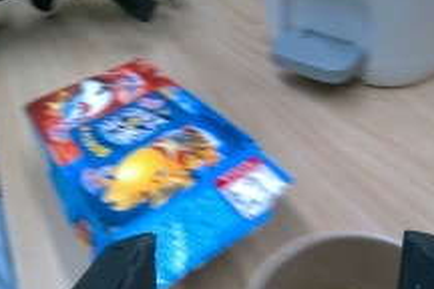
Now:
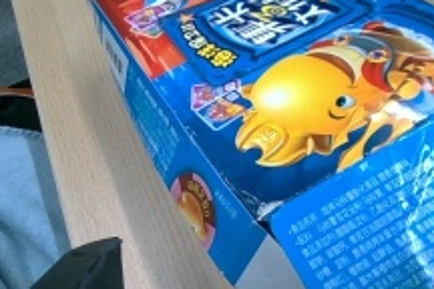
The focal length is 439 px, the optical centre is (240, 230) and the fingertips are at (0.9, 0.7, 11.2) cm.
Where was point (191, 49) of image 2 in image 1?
[85, 147]
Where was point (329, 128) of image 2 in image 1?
[150, 188]
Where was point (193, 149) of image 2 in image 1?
[82, 205]
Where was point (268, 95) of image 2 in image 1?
[122, 172]
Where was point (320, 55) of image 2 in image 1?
[155, 147]
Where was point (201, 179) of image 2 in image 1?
[87, 221]
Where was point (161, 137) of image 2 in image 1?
[69, 199]
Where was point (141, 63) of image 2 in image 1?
[55, 158]
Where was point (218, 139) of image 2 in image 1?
[94, 198]
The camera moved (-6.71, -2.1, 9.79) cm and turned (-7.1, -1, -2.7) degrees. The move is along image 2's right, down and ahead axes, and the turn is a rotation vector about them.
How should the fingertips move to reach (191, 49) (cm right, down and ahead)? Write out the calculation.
Match in image 1: (85, 147)
Lens distortion: small
With the camera's turn undone = (85, 147) rotated by (7.1, 1, 2.7) degrees = (94, 82)
Disparity in x = 94 - 191 = -97 px
Pixels from centre = 94 - 240 = -146 px
Depth = (focal length · move right - pixels from centre · move ahead) / disparity = (439 · (-6.71) - (-146) · 9.79) / (-97) = (-2945.69 - (-1429.34)) / (-97) = -1516.35 / (-97) = 15.6 cm
Right of the camera = (x - centre x) · depth / focal length = (191 - 240) · 15.6 / 439 = -1.7 cm
Down from the camera = (y - centre y) · depth / focal length = (49 - 230) · 15.6 / 439 = -6.4 cm
From the fingertips = (right, down, depth) - fingertips = (-1.7, -6.4, 15.6) - (0.9, 0.7, 11.2) = (-2.6, -7.1, 4.4) cm
Between the fingers? no
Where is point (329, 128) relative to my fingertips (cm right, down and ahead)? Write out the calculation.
Match in image 1: (150, 188)
Lens distortion: small
With the camera's turn undone = (150, 188) rotated by (7.1, 1, 2.7) degrees = (160, 128)
Disparity in x = 160 - 329 = -169 px
Pixels from centre = 160 - 240 = -80 px
Depth = (focal length · move right - pixels from centre · move ahead) / disparity = (439 · (-6.71) - (-80) · 9.79) / (-169) = (-2945.69 - (-783.2)) / (-169) = -2162.49 / (-169) = 12.8 cm
Right of the camera = (x - centre x) · depth / focal length = (329 - 240) · 12.8 / 439 = 2.6 cm
Down from the camera = (y - centre y) · depth / focal length = (128 - 230) · 12.8 / 439 = -3.0 cm
From the fingertips = (right, down, depth) - fingertips = (2.6, -3.0, 12.8) - (0.9, 0.7, 11.2) = (1.7, -3.7, 1.6) cm
Between the fingers? no
